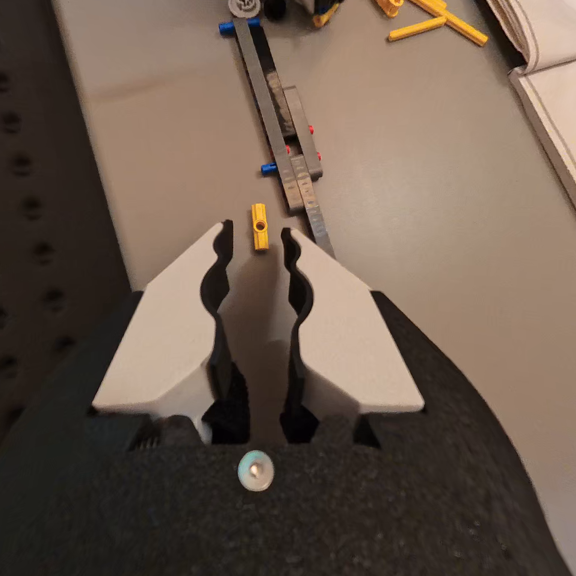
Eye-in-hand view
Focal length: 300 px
I want the one farther from the camera, pixel column 526, row 121 or the small yellow connector at column 259, row 226. Pixel column 526, row 121.
Quick one: depth of pixel column 123, row 195? Roughly 14.9 centimeters.
Now determine: pixel column 185, row 166 or pixel column 446, row 204, which is farther from the camera? Pixel column 446, row 204.
Tell me the distance from the camera to pixel column 129, row 93. Roughly 15.2 centimeters.
What's the as-the-crow-flies distance from pixel column 446, row 204 to the small yellow connector at column 259, row 226? Roughly 11.0 centimeters.
Tell me the distance from the camera to pixel column 221, row 236. Roughly 12.0 centimeters.
Looking at this photo, what's the depth of pixel column 363, row 394? Roughly 6.9 centimeters.
